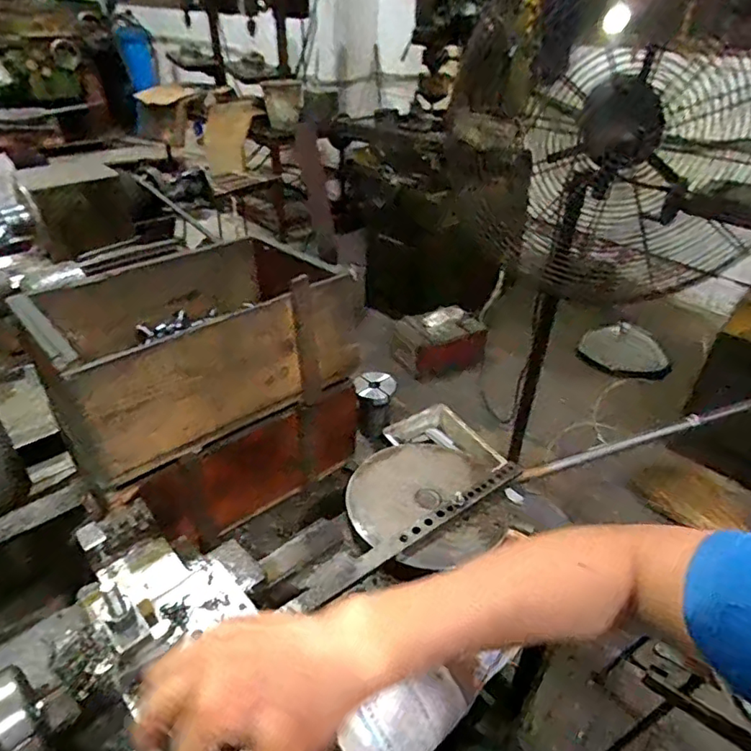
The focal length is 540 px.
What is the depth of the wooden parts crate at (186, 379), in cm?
70.6
